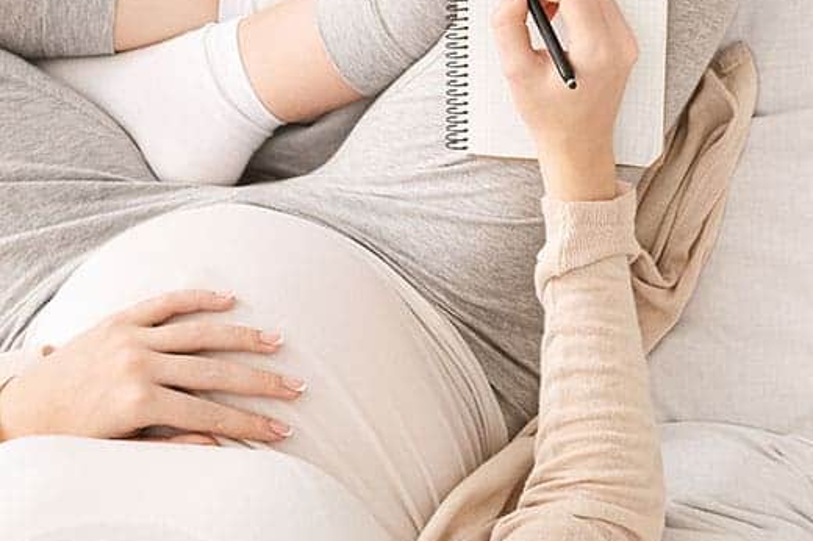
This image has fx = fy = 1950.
From the viewpoint of this shot, is the black pen at [538, 13] under 2 meters away?
=> Yes
Range to the spot at [369, 476]? Report lengths in m.
=> Estimated at 1.27 meters.
what is distance of the white sock at [180, 102] to the camera
Report lengths in m.
=> About 1.55 meters from the camera.
How long would a straight line from the white sock at [180, 102] to the black pen at [538, 13] be? Report lengths in m.
=> Looks like 0.40 meters.
